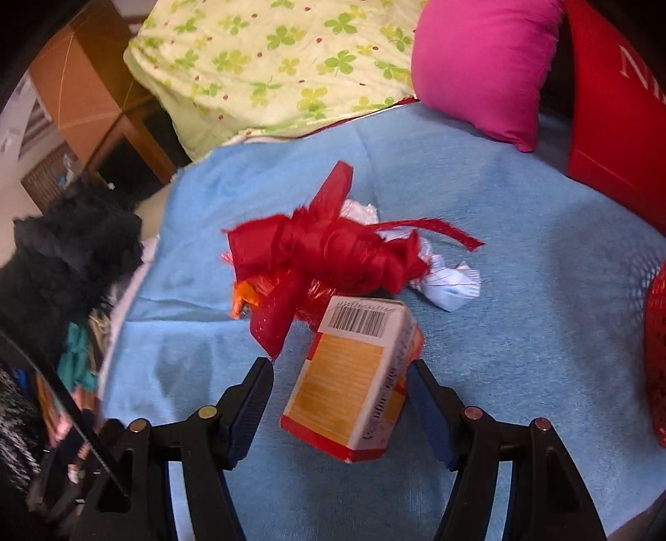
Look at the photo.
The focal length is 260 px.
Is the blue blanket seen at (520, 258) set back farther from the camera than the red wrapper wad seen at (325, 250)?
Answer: yes
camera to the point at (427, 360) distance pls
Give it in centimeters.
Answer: 15.1 cm
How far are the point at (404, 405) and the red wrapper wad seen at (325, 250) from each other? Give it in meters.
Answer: 0.102 m
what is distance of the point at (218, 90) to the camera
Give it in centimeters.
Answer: 55.8 cm
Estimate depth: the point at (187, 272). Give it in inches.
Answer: 14.2 in
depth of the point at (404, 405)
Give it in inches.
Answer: 5.5 in
